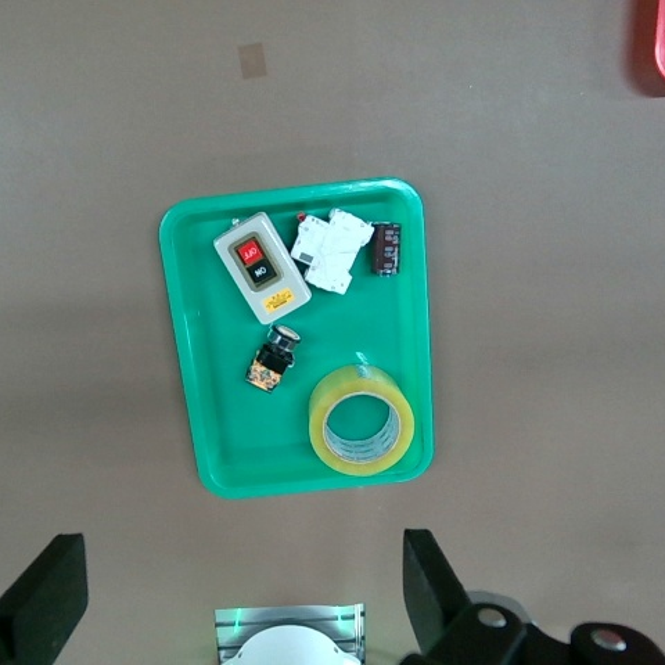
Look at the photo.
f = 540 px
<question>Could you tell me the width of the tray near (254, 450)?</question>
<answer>Approximately 267 mm.</answer>
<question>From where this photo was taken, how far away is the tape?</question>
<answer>Approximately 588 mm.</answer>
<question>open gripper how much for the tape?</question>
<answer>Approximately 110 mm.</answer>
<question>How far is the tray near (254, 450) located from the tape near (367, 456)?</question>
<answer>Approximately 133 mm.</answer>
